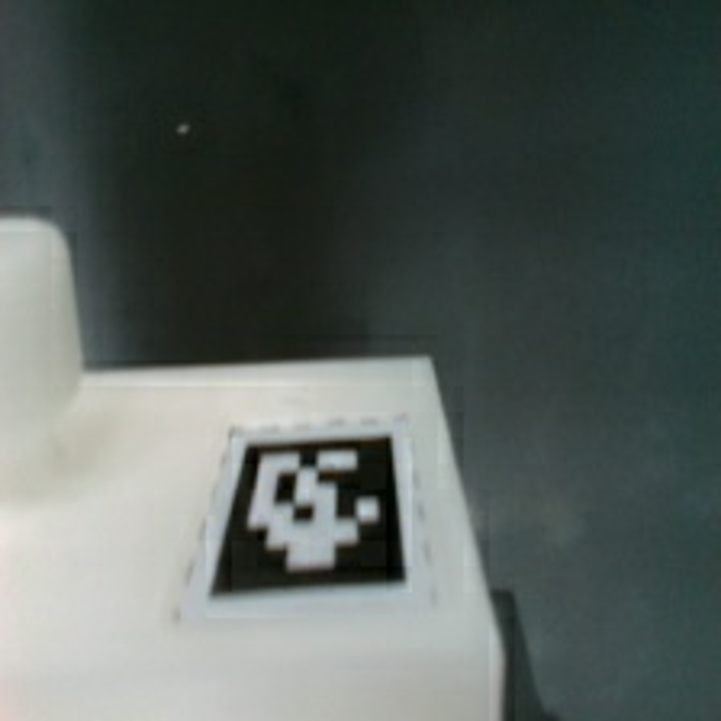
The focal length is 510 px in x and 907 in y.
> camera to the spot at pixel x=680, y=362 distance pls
Its depth is about 144 mm.
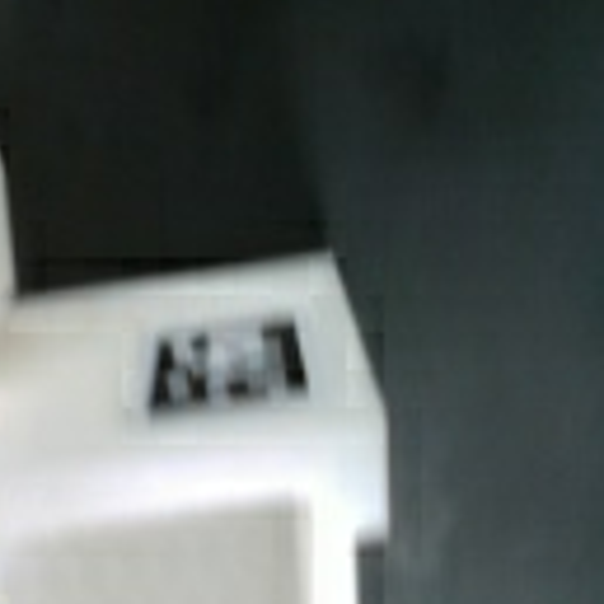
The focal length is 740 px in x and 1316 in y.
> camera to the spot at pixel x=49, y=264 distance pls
Its depth is about 125 mm.
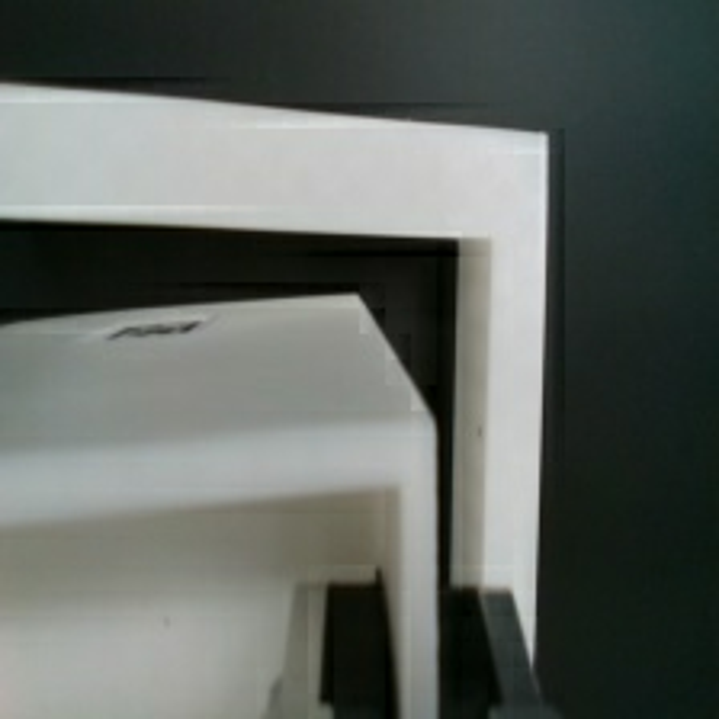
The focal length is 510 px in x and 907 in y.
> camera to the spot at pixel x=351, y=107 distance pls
Its depth is about 185 mm.
